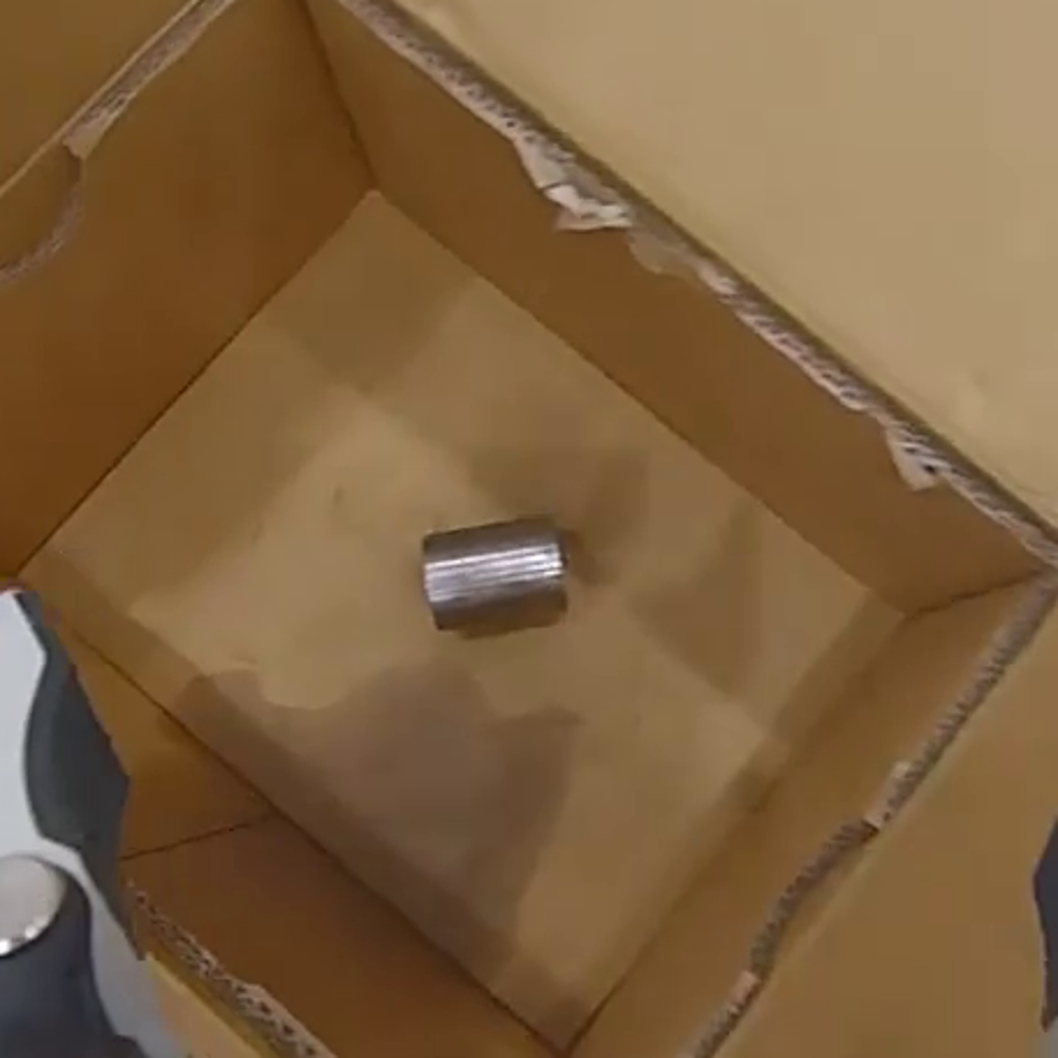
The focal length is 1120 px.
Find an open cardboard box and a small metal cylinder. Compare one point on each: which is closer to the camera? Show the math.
Open cardboard box: pixel (836, 24), depth ≈ 29.4 cm
Small metal cylinder: pixel (496, 582), depth ≈ 41.9 cm
Depths: 29.4 < 41.9
Answer: open cardboard box
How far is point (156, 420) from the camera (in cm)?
45.3
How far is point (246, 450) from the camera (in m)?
0.45
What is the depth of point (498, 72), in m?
0.32
